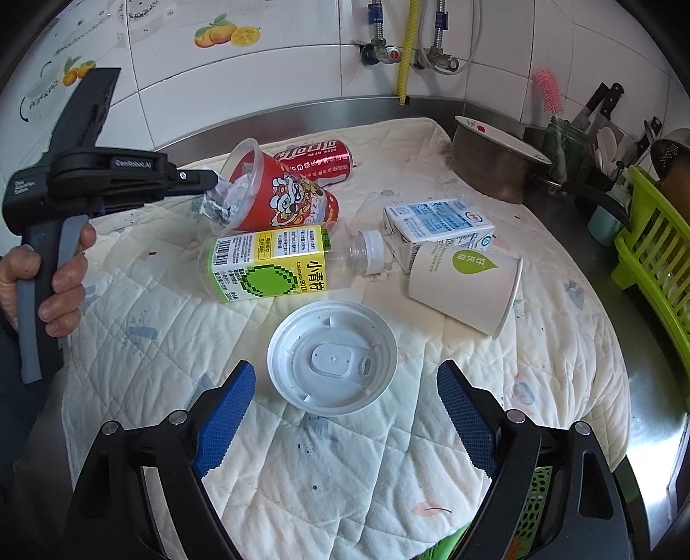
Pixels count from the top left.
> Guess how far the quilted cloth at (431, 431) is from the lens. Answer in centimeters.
16.6
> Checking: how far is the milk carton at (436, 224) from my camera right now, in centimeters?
24.5
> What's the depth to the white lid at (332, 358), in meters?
0.204
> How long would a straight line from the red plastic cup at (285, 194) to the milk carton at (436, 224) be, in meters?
0.146
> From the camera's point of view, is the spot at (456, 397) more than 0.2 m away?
no
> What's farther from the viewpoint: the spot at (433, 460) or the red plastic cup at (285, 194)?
red plastic cup at (285, 194)
